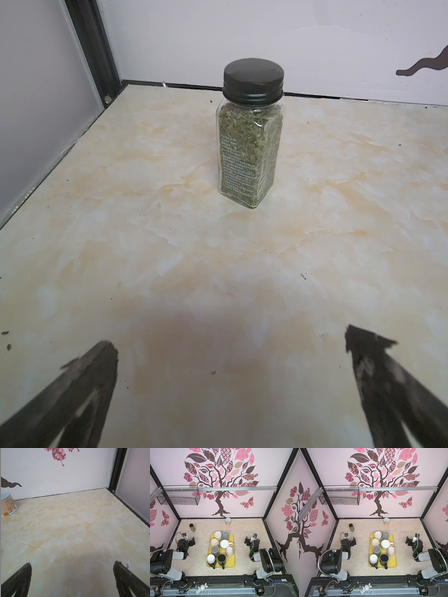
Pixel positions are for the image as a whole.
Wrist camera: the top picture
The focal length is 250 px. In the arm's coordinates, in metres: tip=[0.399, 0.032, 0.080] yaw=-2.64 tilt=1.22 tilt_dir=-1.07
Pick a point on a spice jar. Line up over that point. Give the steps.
Spice jar: pixel (250, 131)
Where the gripper would land: (229, 396)
Offset right in the image ≈ 0.016 m
Offset up in the image ≈ 0.135 m
Image right, in the arm's axes = (cos(yaw), sin(yaw)) = (cos(-2.64), sin(-2.64)) = (-0.877, -0.481)
Image up, in the arm's axes = (-sin(yaw), cos(yaw)) = (0.481, -0.877)
Move = offset right × image right + offset up × image up = 0.016 × (-0.877, -0.481) + 0.135 × (0.481, -0.877) = (0.051, -0.126) m
New position = tip + move = (0.399, 0.032) + (0.051, -0.126) = (0.450, -0.094) m
Distance to move = √(0.051² + (-0.126)²) = 0.136 m
Already lined up (within 0.02 m)? 0.136 ≥ 0.02, so no
